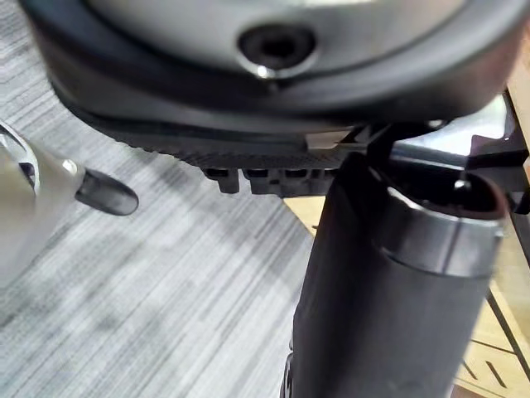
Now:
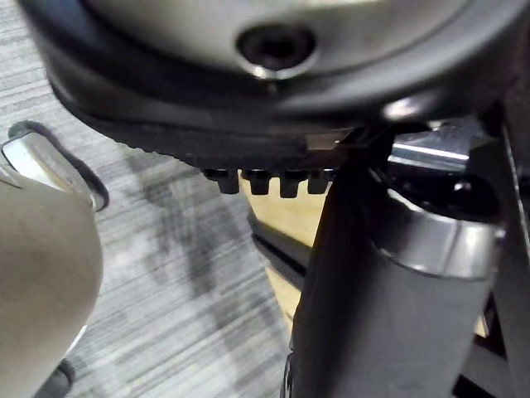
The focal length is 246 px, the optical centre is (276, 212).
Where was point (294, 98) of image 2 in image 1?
moved
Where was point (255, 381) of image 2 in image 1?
hidden
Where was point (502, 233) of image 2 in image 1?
on the gripper
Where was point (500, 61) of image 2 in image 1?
on the gripper
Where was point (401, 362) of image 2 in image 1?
moved
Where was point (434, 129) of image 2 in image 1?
moved
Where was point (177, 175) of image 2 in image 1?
hidden
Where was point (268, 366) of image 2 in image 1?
hidden
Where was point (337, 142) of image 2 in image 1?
on the gripper
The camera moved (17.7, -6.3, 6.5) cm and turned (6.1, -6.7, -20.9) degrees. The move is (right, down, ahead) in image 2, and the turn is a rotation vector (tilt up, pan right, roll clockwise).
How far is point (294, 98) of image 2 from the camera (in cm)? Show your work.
In image 1: it moved, so can't triangulate
Depth by eye ≈ 4.7 cm
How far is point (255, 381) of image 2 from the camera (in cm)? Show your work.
In image 1: hidden, so can't triangulate
Depth by eye ≈ 80.0 cm
